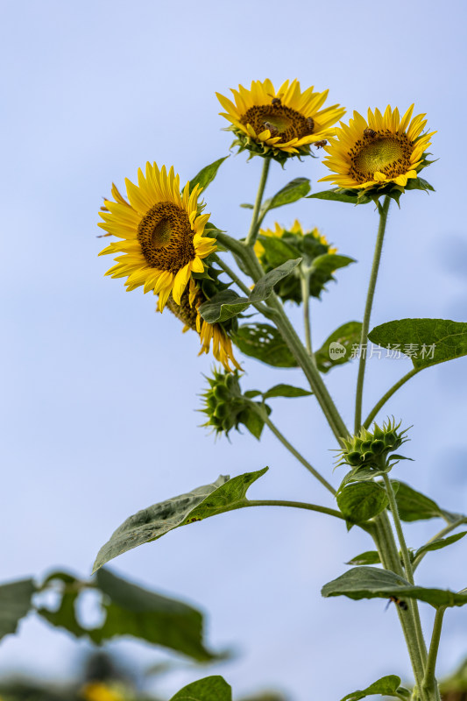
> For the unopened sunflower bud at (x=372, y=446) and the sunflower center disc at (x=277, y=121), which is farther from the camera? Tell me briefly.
The sunflower center disc is more distant.
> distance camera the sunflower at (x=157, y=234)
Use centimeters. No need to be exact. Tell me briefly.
The depth is 101 cm.
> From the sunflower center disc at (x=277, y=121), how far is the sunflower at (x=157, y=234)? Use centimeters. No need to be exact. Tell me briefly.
They're about 17 cm apart.
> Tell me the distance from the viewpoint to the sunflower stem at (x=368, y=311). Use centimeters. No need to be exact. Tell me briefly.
The depth is 101 cm.
